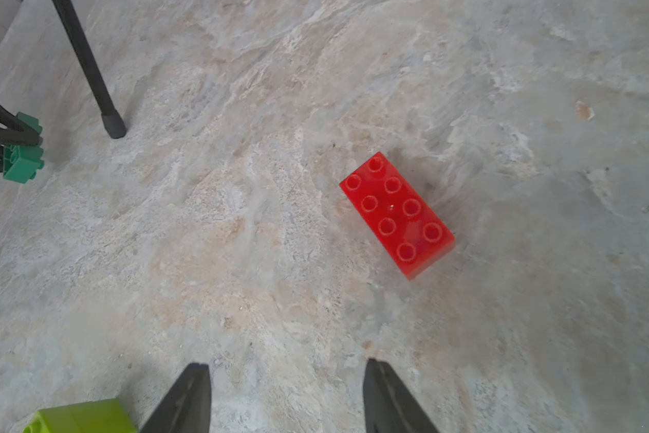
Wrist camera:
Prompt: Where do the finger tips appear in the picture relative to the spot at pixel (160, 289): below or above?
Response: below

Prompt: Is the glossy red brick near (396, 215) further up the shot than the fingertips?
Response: yes

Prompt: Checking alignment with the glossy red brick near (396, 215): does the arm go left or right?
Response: right

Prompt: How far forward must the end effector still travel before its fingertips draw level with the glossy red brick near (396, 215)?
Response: 10.1cm

